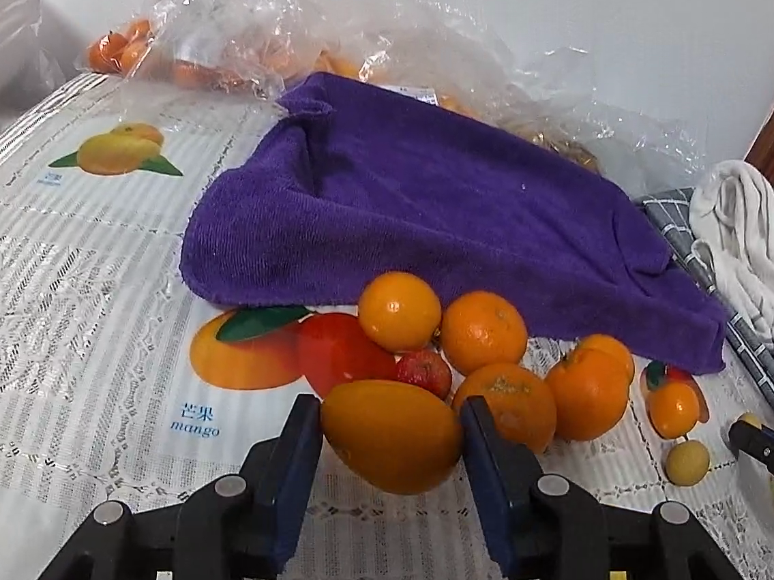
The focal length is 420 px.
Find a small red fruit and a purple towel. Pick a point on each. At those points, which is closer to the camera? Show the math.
Small red fruit: pixel (425, 369), depth ≈ 15.7 cm
Purple towel: pixel (368, 182), depth ≈ 26.0 cm
Compare the depths: 15.7 < 26.0
Answer: small red fruit
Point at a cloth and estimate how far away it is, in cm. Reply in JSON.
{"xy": [732, 209], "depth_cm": 38.1}
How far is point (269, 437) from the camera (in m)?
0.131
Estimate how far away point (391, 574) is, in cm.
11.1
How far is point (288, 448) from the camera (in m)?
0.087
